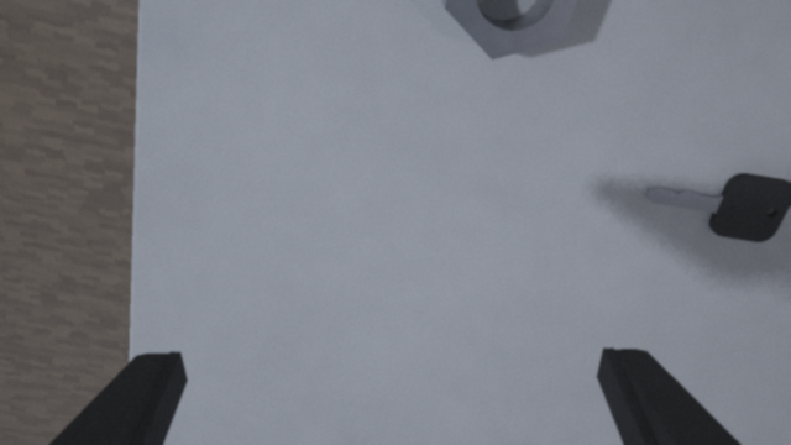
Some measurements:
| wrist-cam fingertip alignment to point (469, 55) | 28 mm right, 11 mm up. |
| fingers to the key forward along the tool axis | 132 mm. |
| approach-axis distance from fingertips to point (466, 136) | 138 mm. |
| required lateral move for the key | Right. |
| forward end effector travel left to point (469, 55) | 140 mm. |
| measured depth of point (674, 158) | 233 mm. |
